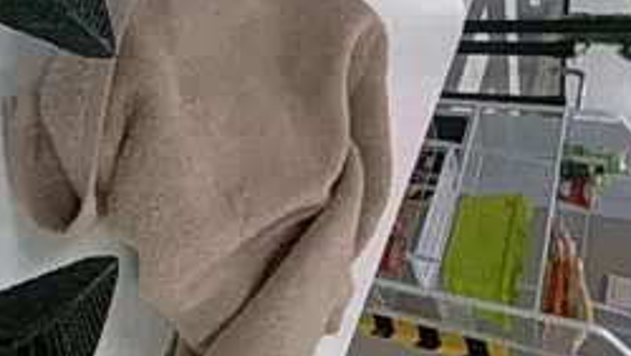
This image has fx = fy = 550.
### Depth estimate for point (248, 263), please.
It's 31.5 centimeters away.

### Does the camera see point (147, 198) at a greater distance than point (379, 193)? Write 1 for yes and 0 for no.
0

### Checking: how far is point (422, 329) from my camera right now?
Looks like 218.8 centimeters.

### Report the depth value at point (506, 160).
The depth is 213.2 centimeters.

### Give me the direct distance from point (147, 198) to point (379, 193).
approx 20.4 centimeters

